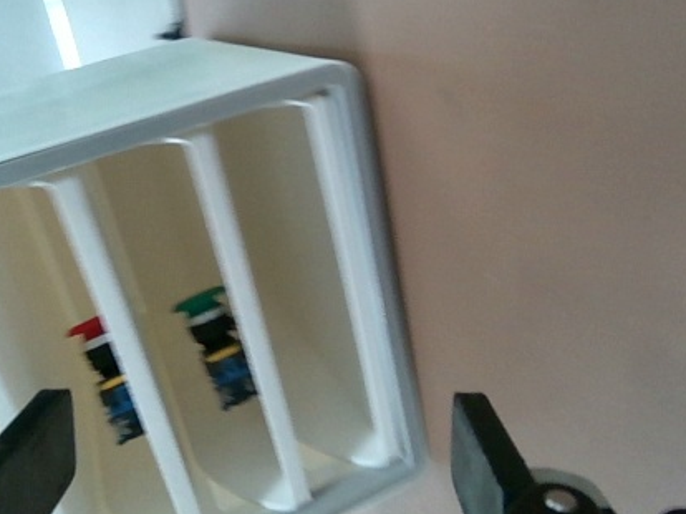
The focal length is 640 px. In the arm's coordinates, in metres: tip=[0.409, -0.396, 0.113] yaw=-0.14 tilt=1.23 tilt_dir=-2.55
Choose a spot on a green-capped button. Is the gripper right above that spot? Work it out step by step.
Green-capped button: at (217, 342)
Spot straight below the gripper: (618, 258)
Offset right in the image ≈ -0.165 m
Offset up in the image ≈ -0.214 m
Image right, in the arm's axes = (cos(yaw), sin(yaw)) = (cos(-0.14), sin(-0.14)) = (0.990, -0.140)
Image up, in the arm's axes = (-sin(yaw), cos(yaw)) = (0.140, 0.990)
Move = offset right × image right + offset up × image up = -0.165 × (0.990, -0.140) + (-0.214) × (0.140, 0.990) = (-0.193, -0.189) m
New position = tip + move = (0.409, -0.396) + (-0.193, -0.189) = (0.216, -0.585) m
Distance to move = √((-0.193)² + (-0.189)²) = 0.270 m
Lined up (within 0.02 m)? 0.270 ≥ 0.02, so no
